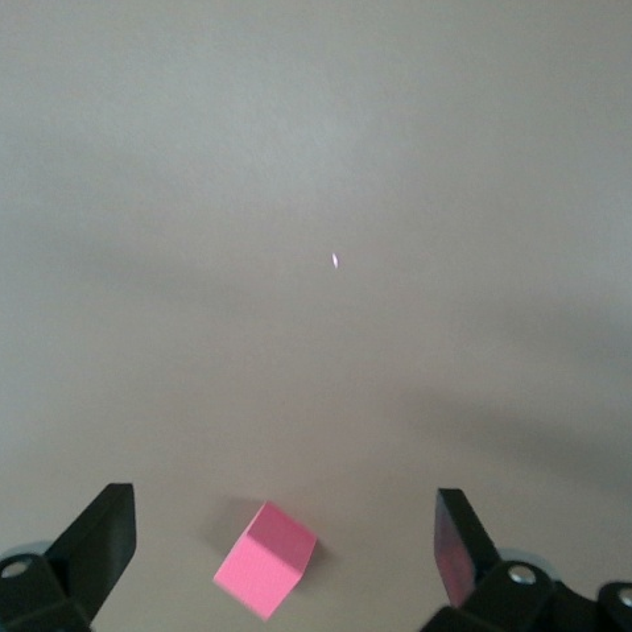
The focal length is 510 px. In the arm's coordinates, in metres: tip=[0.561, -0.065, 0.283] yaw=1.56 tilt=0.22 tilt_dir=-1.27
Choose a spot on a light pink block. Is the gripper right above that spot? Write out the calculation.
Light pink block: pixel (268, 558)
Where the gripper would land: (375, 341)
Offset right in the picture ~ -0.089 m
Offset up in the picture ~ -0.185 m
Picture right, in the arm's axes = (cos(yaw), sin(yaw)) = (cos(1.56), sin(1.56)) = (0.011, 1.000)
Picture up, in the arm's axes = (-sin(yaw), cos(yaw)) = (-1.000, 0.011)
Move = offset right * picture right + offset up * picture up = -0.089 * (0.011, 1.000) + (-0.185) * (-1.000, 0.011) = (0.184, -0.091) m
Goal = tip + move = (0.561, -0.065) + (0.184, -0.091) = (0.745, -0.156) m
Length of the move = sqrt(0.184**2 + (-0.091)**2) = 0.205 m
Lined up (within 0.02 m)? 0.205 >= 0.02, so no
